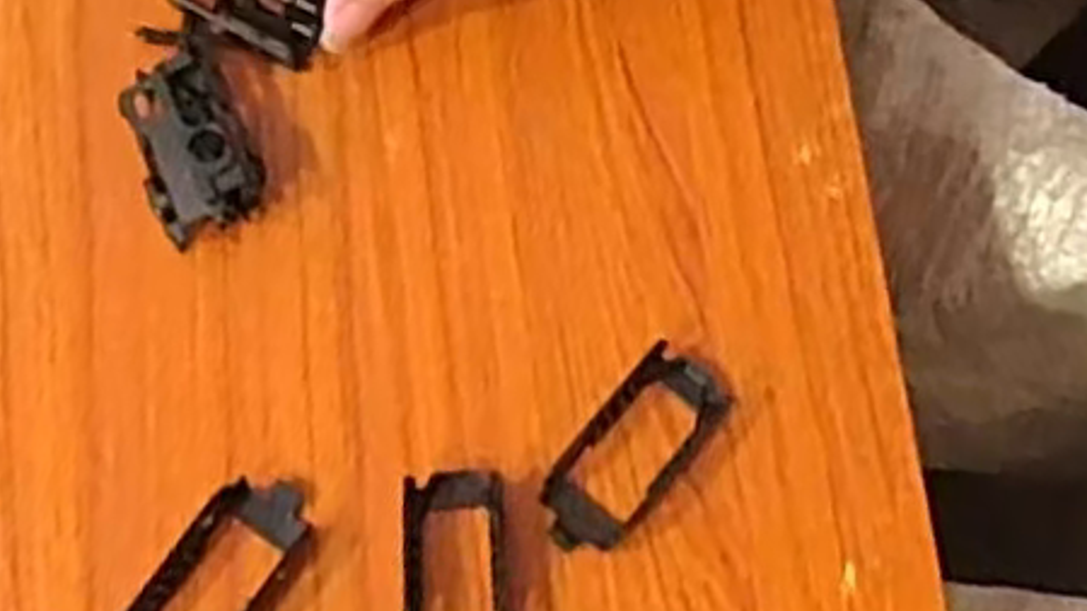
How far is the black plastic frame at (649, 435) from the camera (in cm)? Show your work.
Opposite edges: (708, 363), (555, 543)
Physical size ≈ 5.3 cm
Apparent size = sqrt((708 - 555)^2 + (543 - 363)^2) = 236 px
Focal length ≈ 1480 px
Depth = focal length * physical size / apparent size = 1480 * 5.3 / 236 = 33.2 cm
